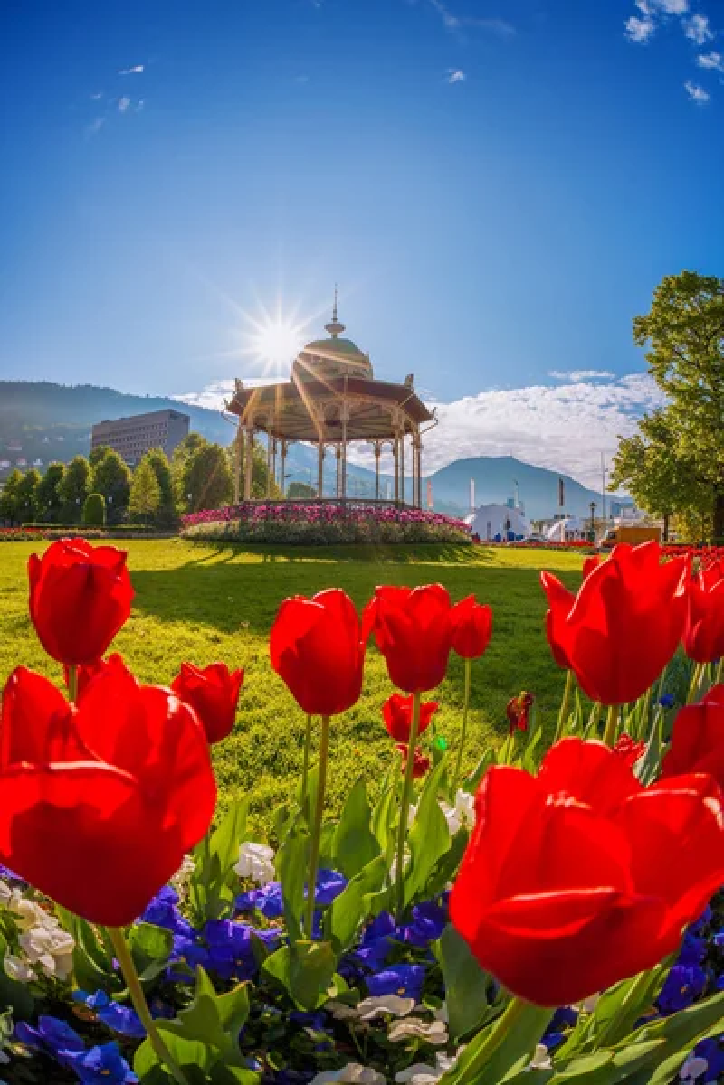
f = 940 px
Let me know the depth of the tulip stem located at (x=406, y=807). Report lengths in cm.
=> 76.9
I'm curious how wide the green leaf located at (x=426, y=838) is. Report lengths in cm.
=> 3.4
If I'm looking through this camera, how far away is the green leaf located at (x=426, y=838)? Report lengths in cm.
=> 78.7
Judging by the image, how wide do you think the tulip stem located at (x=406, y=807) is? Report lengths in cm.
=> 0.6
